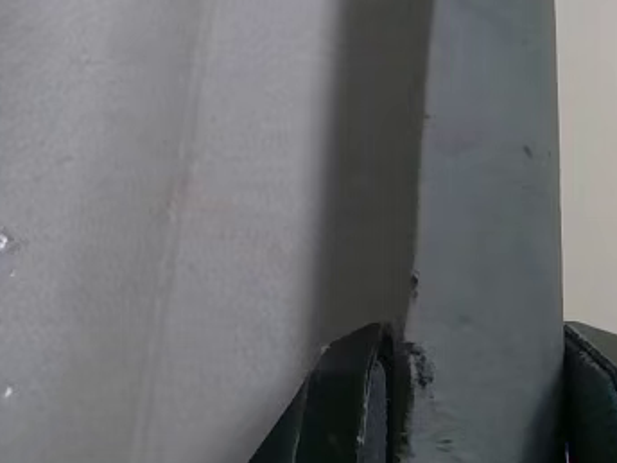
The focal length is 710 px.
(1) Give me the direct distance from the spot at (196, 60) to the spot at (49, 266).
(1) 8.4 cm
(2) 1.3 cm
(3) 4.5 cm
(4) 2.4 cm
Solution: (3) 4.5 cm
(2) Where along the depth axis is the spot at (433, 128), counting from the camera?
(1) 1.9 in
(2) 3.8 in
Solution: (2) 3.8 in
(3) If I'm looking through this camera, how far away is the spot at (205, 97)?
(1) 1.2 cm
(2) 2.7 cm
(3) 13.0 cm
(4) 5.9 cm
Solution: (3) 13.0 cm
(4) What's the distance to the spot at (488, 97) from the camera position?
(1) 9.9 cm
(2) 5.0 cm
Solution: (1) 9.9 cm
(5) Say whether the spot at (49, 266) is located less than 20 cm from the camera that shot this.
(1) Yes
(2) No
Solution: (1) Yes
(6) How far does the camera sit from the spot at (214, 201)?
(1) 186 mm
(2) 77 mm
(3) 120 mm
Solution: (3) 120 mm
